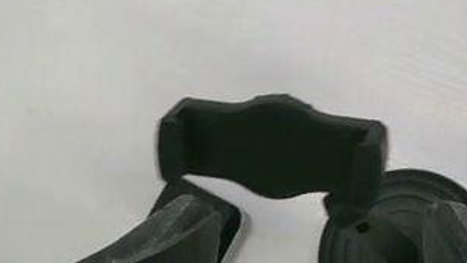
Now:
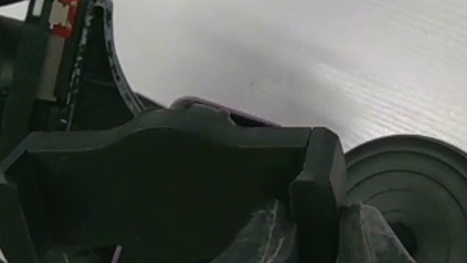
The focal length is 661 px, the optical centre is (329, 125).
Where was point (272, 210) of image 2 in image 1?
on the gripper
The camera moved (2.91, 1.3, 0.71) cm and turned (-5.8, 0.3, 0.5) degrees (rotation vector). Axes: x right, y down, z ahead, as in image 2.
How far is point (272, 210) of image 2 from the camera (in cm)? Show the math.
Same point in image 1: it moves with the camera, so can't triangulate
Depth ≈ 12.8 cm
